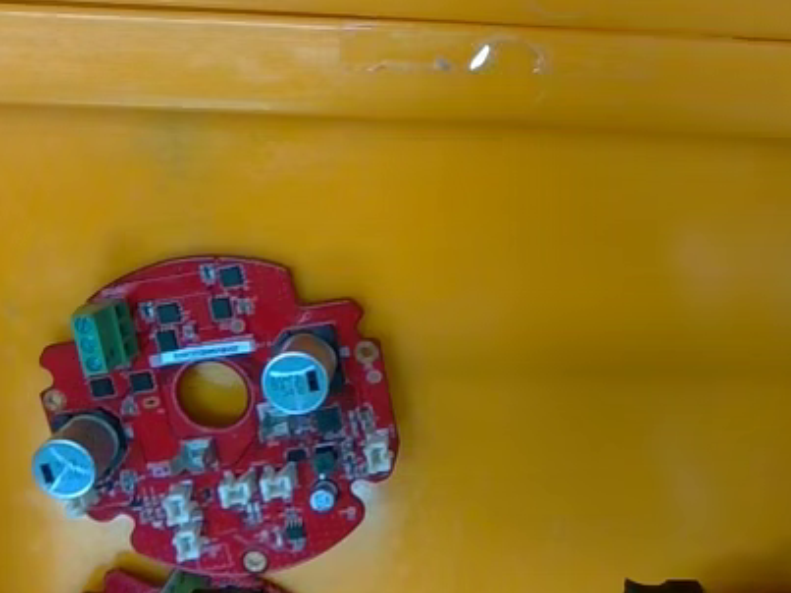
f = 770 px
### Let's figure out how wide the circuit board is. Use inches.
3.7 inches

